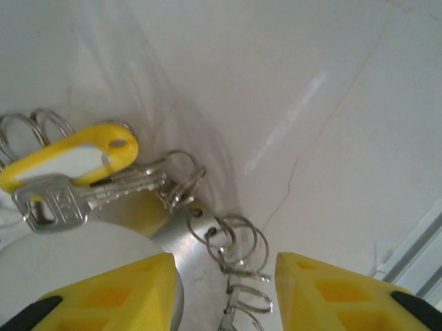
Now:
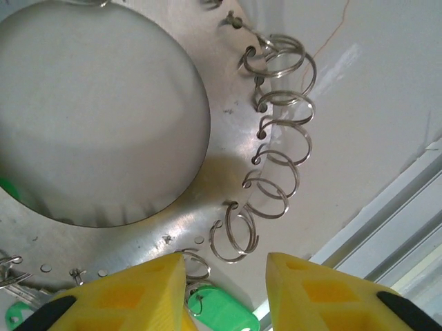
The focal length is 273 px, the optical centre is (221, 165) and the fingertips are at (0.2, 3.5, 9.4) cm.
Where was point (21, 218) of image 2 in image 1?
out of view
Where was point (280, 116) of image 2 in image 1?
[244, 279]
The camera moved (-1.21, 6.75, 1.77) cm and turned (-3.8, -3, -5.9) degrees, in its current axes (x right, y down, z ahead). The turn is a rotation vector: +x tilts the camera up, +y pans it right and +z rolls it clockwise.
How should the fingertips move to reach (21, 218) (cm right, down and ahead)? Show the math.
Same point in image 1: out of view, so can't triangulate
Depth ≈ 11.7 cm
Right of the camera = (x - centre x) × depth / focal length = (21 - 221) × 11.7 / 273 = -8.6 cm
Down from the camera = (y - centre y) × depth / focal length = (218 - 165) × 11.7 / 273 = 2.3 cm
Offset = (right, down, depth) - fingertips = (-8.6, 2.3, 11.7) - (0.2, 3.5, 9.4) = (-8.8, -1.2, 2.3) cm
Between the fingers? no
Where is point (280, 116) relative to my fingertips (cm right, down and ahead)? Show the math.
Same point in image 1: (244, 279)
Lens distortion: small
Corrected for the turn = (244, 279) rotated by (3.8, 3, 5.9) degrees = (247, 261)
Disparity in y = 261 - 116 = 145 px
Pixels from centre = 261 - 165 = 96 px
Depth = (focal length × move down - pixels from centre × move ahead) / disparity = (273 × 6.75 - 96 × 1.77) / 145 = (1842.75 - 169.92) / 145 = 1672.83 / 145 = 11.5 cm
Right of the camera = (x - centre x) × depth / focal length = (280 - 221) × 11.5 / 273 = 2.5 cm
Down from the camera = (y - centre y) × depth / focal length = (116 - 165) × 11.5 / 273 = -2.1 cm
Offset = (right, down, depth) - fingertips = (2.5, -2.1, 11.5) - (0.2, 3.5, 9.4) = (2.3, -5.6, 2.1) cm
Between the fingers? no
